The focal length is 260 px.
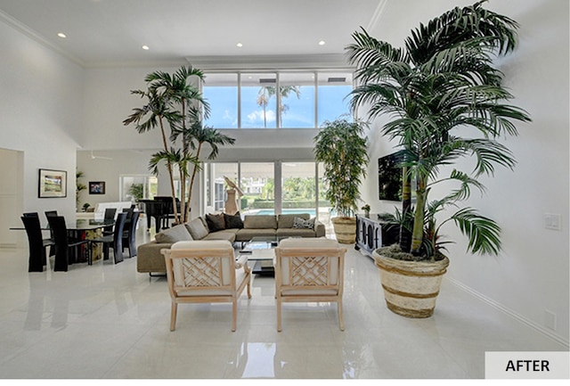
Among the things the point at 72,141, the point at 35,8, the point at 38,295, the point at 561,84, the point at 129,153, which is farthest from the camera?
the point at 129,153

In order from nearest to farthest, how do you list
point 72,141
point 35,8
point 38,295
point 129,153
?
point 38,295 < point 35,8 < point 72,141 < point 129,153

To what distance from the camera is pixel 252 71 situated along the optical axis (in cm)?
786

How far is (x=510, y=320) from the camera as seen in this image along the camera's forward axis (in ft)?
8.65

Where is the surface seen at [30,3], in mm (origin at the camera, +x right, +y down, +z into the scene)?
(-5055, -3771, 5262)

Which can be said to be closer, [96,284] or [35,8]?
[96,284]

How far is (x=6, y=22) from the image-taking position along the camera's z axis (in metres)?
5.81

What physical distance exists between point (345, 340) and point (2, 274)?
217 inches

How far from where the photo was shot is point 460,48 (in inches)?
90.7

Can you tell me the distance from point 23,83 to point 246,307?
7.54 meters

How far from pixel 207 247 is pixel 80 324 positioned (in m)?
1.57

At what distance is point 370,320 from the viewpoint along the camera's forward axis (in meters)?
2.72

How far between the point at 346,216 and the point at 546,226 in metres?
4.50

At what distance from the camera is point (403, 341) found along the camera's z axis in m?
2.32

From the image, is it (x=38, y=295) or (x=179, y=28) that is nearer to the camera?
(x=38, y=295)

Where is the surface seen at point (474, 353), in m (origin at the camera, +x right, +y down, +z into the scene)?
(1.53, 1.30, 2.14)

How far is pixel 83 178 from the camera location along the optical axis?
12562 mm

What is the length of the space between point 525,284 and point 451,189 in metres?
1.45

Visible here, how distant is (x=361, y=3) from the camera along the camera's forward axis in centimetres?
544

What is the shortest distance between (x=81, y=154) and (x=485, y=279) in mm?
15462

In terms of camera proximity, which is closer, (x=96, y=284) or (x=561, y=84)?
(x=561, y=84)

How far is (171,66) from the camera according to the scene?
313 inches

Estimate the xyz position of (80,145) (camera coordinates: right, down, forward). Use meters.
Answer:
(-6.02, -1.39, 7.79)
